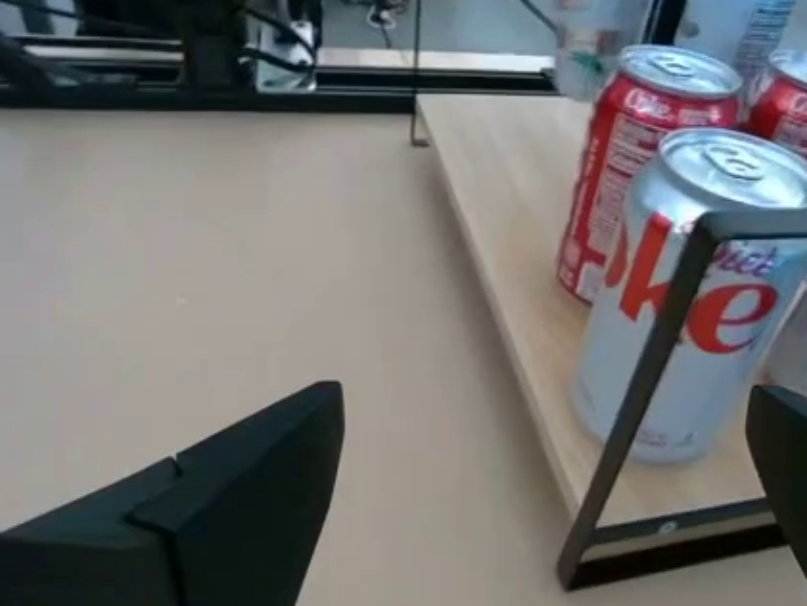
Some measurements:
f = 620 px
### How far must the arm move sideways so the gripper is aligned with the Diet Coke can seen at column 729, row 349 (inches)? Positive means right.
+2.7

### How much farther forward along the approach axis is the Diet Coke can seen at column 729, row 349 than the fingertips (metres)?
0.096

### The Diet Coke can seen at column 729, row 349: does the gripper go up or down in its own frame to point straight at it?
down

